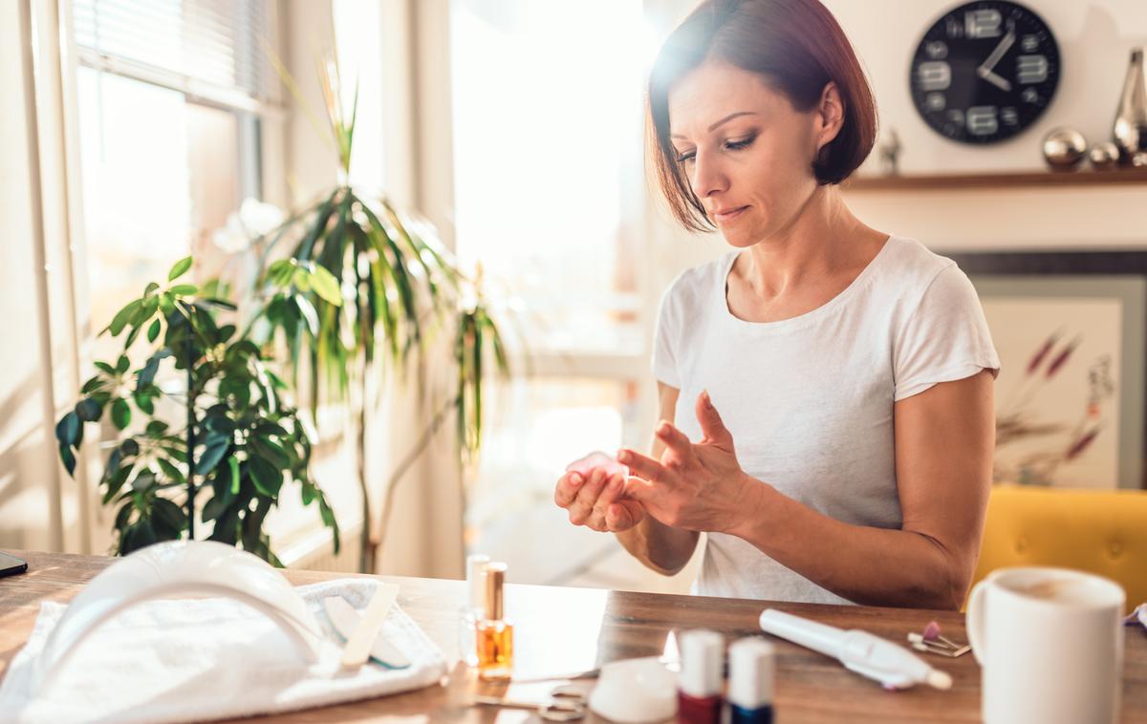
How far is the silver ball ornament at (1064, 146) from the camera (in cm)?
264.1
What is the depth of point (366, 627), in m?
0.902
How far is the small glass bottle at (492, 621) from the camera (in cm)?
84.8
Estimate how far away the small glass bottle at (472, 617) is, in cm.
87.0
